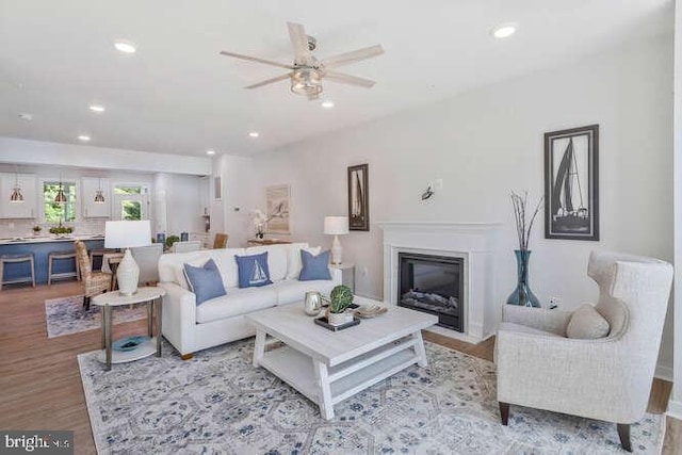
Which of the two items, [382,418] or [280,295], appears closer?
[382,418]

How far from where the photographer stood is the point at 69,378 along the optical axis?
2.79 meters

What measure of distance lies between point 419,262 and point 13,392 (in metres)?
3.87

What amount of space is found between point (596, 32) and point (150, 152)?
764 cm

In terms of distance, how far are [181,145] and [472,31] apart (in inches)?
228

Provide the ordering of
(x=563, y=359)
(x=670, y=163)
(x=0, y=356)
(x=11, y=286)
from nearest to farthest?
(x=563, y=359) → (x=670, y=163) → (x=0, y=356) → (x=11, y=286)

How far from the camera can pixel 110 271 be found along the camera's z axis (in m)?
5.23

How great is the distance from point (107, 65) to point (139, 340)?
255cm

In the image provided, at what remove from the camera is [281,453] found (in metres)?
1.90

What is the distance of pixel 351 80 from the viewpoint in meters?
2.62

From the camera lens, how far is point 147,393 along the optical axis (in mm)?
2537

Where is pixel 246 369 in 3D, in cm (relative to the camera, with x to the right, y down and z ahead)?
(-79, 119, 290)

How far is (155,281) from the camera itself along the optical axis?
565 centimetres

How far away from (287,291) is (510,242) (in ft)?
7.98

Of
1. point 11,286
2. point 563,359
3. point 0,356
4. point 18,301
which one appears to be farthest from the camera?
point 11,286

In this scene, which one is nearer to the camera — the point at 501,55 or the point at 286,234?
the point at 501,55

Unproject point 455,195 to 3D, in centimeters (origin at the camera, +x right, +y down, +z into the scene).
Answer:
(133, -37, 401)

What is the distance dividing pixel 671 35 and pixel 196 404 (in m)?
4.42

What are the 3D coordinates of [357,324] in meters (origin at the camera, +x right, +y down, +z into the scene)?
(0.13, 0.76, 2.70)

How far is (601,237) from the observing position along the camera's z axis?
297 centimetres

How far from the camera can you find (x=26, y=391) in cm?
259

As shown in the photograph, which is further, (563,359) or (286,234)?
(286,234)

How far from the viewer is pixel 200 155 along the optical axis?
7801 mm
